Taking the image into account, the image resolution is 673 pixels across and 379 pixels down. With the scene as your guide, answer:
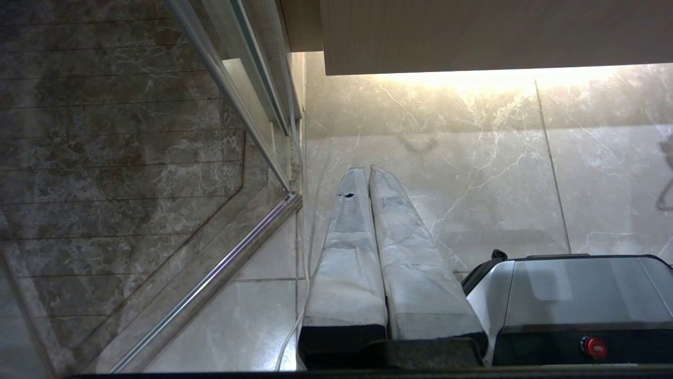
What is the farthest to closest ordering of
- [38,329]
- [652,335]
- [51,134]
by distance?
[51,134]
[38,329]
[652,335]

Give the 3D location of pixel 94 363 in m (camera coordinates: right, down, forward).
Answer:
(-0.452, 0.312, 0.639)

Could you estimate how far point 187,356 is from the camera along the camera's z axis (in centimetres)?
66.2

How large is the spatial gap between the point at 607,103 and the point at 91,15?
1289 mm

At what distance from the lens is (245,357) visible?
0.66m

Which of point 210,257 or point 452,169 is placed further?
point 452,169

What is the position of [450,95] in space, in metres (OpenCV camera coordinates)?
(0.276, -0.245, 0.819)

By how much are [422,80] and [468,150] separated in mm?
204

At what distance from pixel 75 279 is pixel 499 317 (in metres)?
0.78

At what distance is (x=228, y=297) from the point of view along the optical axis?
69.3 cm

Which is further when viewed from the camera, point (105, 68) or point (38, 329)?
point (105, 68)

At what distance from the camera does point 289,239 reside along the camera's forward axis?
72.9 cm

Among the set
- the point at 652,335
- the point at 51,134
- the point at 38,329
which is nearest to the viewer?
the point at 652,335

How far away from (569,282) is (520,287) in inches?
2.73

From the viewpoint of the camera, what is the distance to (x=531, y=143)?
30.95 inches

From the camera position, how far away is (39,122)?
2.556 ft

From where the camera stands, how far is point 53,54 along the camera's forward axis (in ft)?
2.72

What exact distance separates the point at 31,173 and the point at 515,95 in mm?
1119

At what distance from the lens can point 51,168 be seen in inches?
29.43

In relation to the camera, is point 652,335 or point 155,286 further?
point 155,286

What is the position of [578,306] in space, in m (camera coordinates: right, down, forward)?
(0.334, 0.150, 0.468)

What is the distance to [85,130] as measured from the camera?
77.2 centimetres

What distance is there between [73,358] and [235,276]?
1.079 ft
